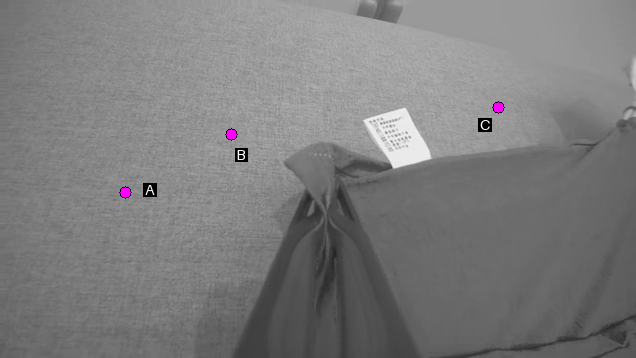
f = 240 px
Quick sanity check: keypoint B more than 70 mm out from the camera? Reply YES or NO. YES
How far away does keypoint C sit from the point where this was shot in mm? 231
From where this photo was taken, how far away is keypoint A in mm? 133
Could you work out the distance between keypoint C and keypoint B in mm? 245
